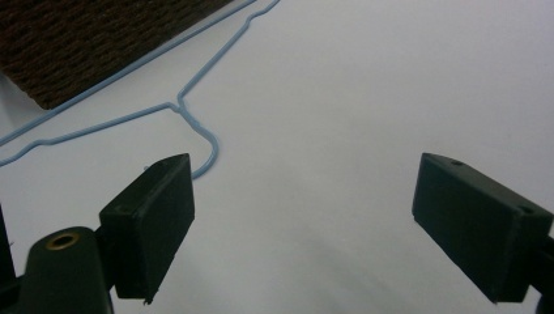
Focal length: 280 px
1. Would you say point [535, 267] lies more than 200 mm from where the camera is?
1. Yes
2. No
2
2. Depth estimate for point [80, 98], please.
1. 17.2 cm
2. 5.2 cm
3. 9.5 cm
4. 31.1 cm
4
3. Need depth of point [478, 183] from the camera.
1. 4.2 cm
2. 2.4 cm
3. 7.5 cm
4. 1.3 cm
3
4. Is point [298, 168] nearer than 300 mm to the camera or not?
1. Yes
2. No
1
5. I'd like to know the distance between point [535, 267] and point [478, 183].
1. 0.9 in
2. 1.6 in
1
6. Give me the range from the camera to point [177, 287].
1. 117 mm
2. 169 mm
2
